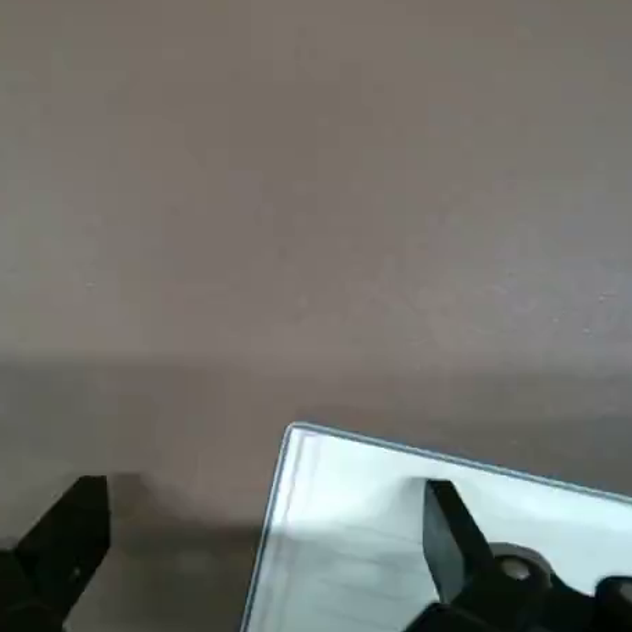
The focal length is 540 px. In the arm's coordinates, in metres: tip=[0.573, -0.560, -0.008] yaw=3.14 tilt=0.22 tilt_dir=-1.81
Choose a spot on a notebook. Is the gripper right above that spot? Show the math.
Notebook: pixel (340, 566)
Where the gripper would land: (269, 485)
Gap right in the image ≈ 0.019 m
Gap up in the image ≈ -0.019 m
Image right, in the arm's axes = (cos(yaw), sin(yaw)) = (cos(3.14), sin(3.14)) = (-1.000, 0.002)
Image up, in the arm's axes = (-sin(yaw), cos(yaw)) = (-0.002, -1.000)
Move = gap right × image right + gap up × image up = 0.019 × (-1.000, 0.002) + (-0.019) × (-0.002, -1.000) = (-0.019, 0.019) m
Target = tip + move = (0.573, -0.560) + (-0.019, 0.019) = (0.554, -0.541) m
Length of the move = √((-0.019)² + 0.019²) = 0.027 m
Lined up (within 0.02 m)? 0.027 ≥ 0.02, so no
